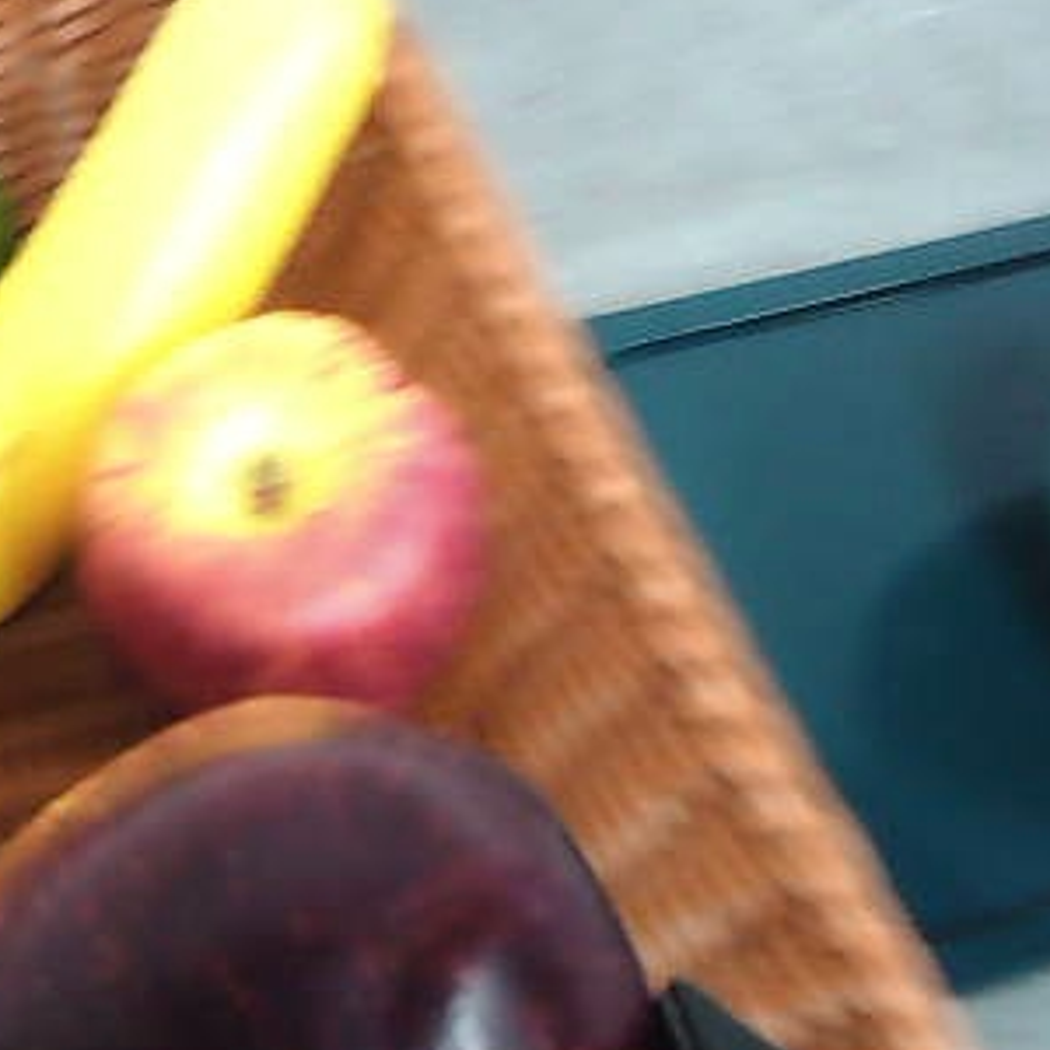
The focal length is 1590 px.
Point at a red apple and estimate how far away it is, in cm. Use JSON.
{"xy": [288, 495], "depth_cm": 25.2}
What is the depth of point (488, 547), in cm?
29.2
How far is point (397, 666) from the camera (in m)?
0.258
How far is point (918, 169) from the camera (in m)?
0.397
